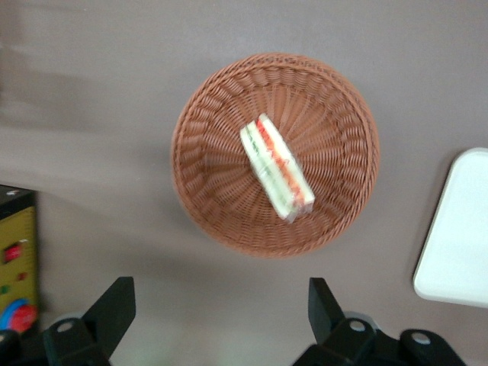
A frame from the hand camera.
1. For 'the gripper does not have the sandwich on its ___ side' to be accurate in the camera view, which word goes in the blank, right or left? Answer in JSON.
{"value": "left"}
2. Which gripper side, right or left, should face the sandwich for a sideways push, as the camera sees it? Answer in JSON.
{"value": "right"}
